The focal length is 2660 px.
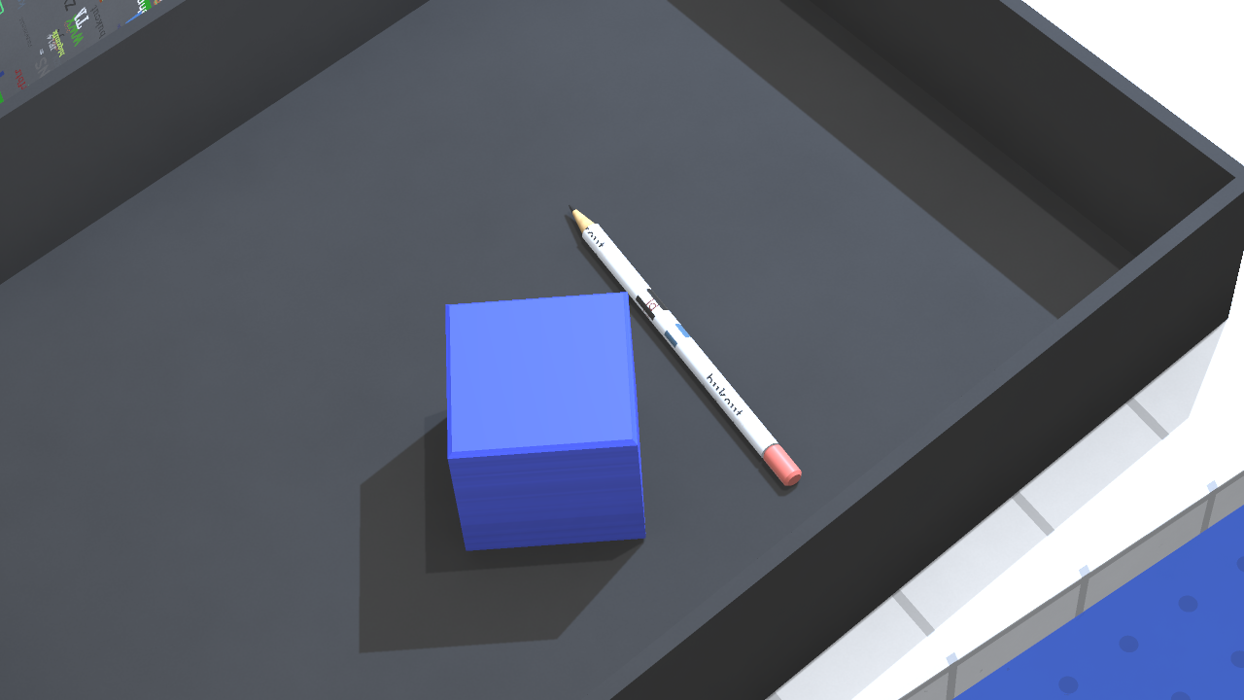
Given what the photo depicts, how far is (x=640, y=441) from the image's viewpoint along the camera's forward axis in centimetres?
86.8

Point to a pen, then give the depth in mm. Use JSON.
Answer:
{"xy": [689, 351], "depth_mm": 880}

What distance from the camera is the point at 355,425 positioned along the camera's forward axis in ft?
2.881

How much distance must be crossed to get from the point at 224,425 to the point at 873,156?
0.800 feet

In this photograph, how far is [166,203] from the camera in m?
0.936

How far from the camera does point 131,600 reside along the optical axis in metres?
0.845

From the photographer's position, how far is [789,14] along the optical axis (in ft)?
3.186

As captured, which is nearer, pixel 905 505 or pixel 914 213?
pixel 905 505

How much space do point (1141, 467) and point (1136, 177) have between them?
0.095 metres

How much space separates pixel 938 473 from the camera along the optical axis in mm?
797

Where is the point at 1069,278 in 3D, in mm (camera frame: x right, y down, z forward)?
(151, -24, 897)

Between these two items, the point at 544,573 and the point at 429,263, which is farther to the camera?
the point at 429,263

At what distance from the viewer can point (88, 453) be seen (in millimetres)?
877

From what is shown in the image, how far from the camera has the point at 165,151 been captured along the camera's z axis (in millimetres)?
935

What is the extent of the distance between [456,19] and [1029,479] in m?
0.280

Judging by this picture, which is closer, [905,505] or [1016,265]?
[905,505]

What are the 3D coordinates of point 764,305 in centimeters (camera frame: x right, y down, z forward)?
(4.8, -1.5, 89.7)
